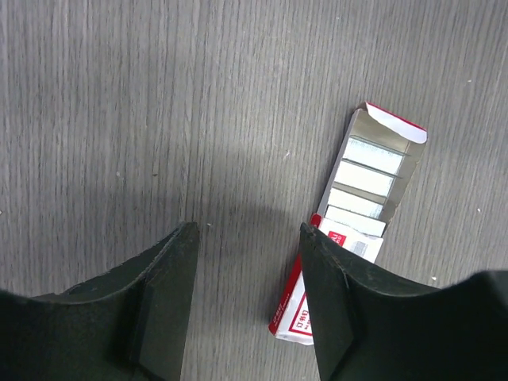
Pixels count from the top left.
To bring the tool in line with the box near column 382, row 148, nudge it right.
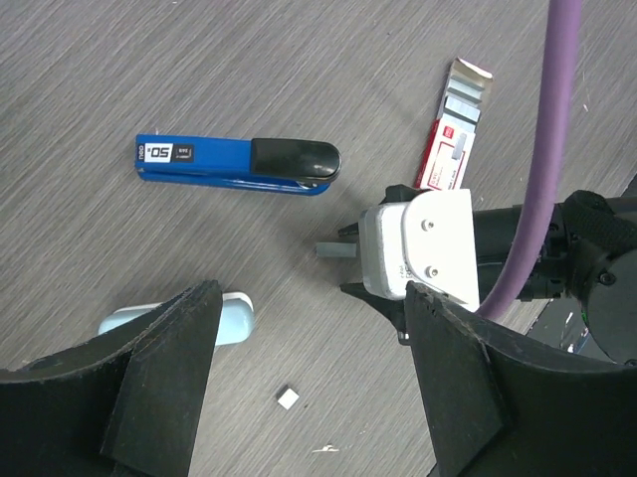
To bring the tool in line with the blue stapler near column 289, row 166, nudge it left.
